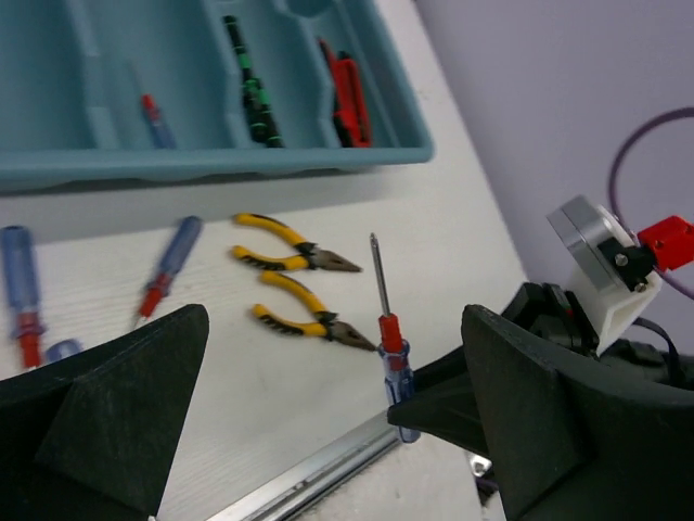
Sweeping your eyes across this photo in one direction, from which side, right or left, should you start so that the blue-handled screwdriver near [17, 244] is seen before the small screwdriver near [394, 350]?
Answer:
left
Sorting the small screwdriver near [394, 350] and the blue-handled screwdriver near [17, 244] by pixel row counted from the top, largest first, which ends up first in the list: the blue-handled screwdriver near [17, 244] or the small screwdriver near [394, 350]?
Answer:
the small screwdriver
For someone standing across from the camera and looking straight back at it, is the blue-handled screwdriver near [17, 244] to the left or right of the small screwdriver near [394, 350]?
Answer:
right
